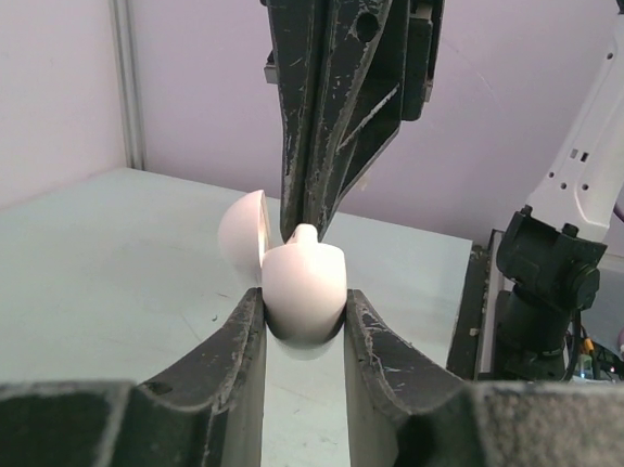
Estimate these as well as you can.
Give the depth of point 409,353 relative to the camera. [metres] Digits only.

0.092

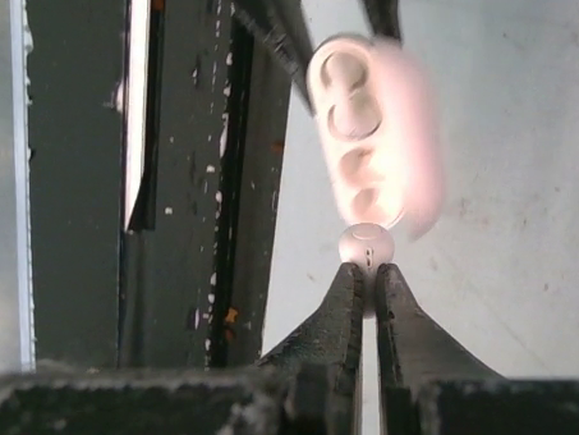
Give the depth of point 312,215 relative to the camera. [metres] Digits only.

0.331

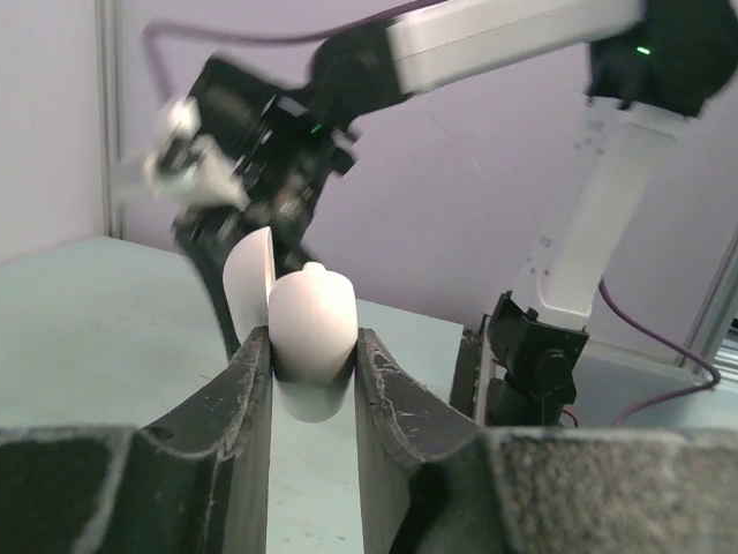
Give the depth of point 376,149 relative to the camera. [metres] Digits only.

0.791

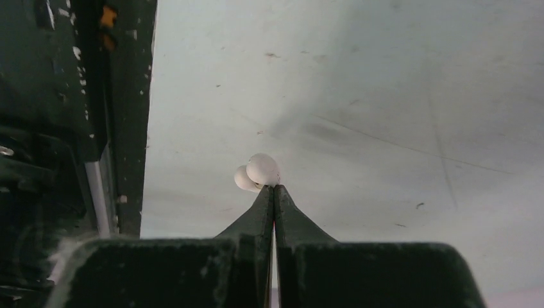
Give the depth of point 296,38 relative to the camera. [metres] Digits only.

0.134

